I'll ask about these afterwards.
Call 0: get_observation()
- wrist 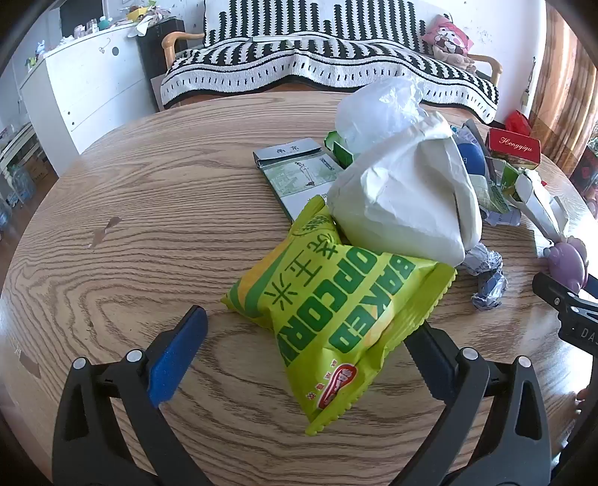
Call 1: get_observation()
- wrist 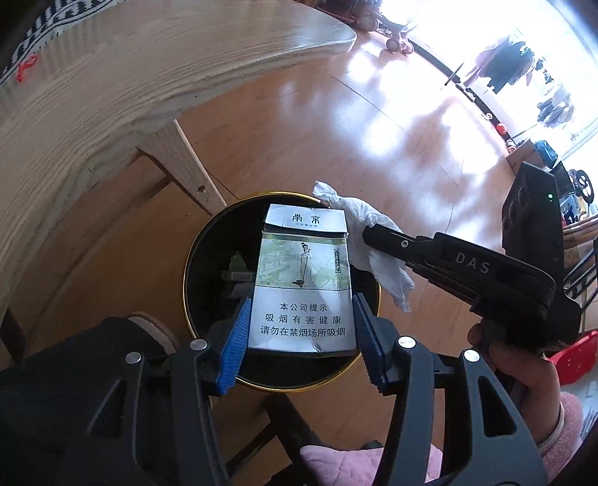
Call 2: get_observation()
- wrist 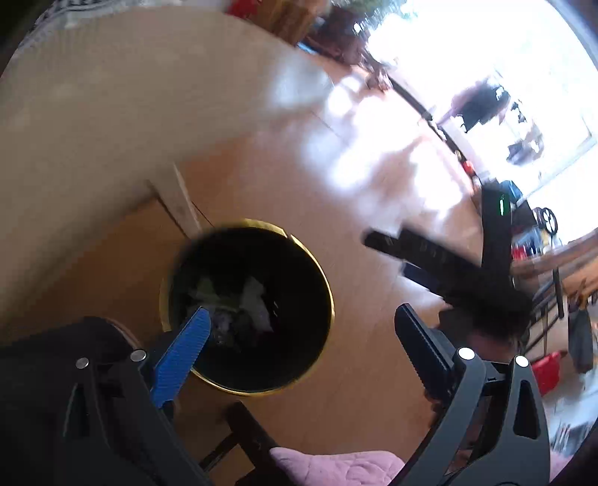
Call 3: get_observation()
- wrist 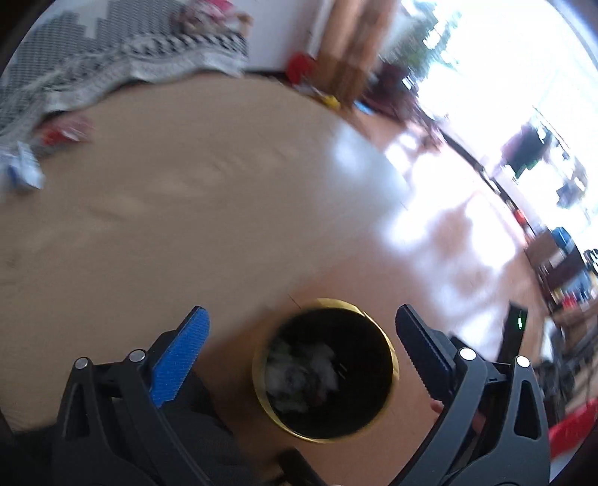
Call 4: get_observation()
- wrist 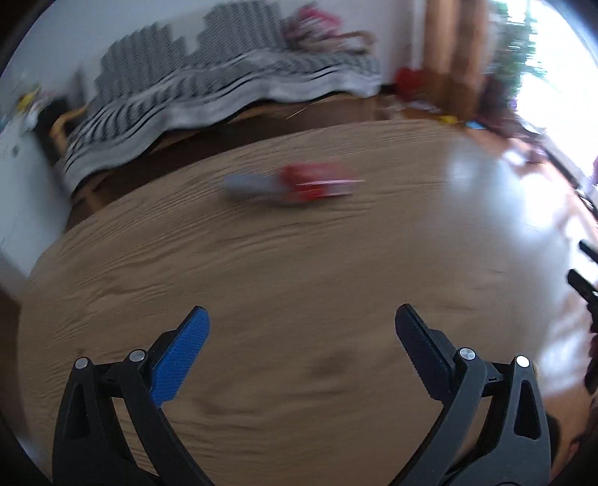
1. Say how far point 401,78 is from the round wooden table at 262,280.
2.391 m
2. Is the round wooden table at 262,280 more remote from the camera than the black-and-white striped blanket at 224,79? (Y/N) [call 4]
N
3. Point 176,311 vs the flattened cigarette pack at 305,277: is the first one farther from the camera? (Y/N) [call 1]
Y
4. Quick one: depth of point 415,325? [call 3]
0.085 m
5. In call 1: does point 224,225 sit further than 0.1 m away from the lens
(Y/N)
Y
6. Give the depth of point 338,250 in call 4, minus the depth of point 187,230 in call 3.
0.080 m
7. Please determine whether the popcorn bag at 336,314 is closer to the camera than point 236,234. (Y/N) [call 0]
Y
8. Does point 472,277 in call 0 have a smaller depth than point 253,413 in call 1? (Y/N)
Y
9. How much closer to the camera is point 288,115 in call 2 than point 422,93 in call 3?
1.737 m
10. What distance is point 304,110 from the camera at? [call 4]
1.520 m
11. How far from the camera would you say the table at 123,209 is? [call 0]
0.167 m
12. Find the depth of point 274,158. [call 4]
0.359 m
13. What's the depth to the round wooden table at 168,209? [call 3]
0.176 m
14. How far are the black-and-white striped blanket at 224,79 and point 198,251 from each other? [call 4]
0.860 m
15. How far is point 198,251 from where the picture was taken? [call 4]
0.255 m
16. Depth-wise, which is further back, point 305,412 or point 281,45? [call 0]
Point 281,45
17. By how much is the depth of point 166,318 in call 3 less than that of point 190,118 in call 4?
0.623 m
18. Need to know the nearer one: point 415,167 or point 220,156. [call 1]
Point 220,156
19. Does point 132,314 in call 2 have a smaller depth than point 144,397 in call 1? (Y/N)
N
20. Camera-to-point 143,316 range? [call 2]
0.422 m
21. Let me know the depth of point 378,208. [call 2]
0.984 m
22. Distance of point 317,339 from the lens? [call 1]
0.102 m
